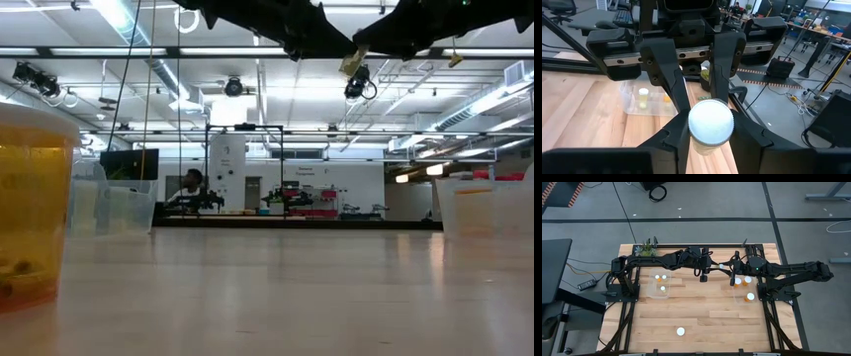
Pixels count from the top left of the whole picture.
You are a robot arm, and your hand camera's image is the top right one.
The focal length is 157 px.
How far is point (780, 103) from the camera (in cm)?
259.2
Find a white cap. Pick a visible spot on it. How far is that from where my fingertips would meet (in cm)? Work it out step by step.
Where the fingertips would meet: at (710, 115), depth ~ 10.9 cm
White cap: at (710, 122), depth ~ 9.0 cm
Forward = object depth - fingertip depth = 9.0 - 10.9 = -1.9 cm
Right of the fingertips ~ -0.2 cm
Down from the fingertips ~ 0.1 cm
Straight-line distance = sqrt(forward**2 + right**2 + down**2) = sqrt((-1.9)**2 + (-0.2)**2 + 0.1**2) = 1.9 cm
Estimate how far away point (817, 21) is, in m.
4.54
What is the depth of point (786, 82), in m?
3.39
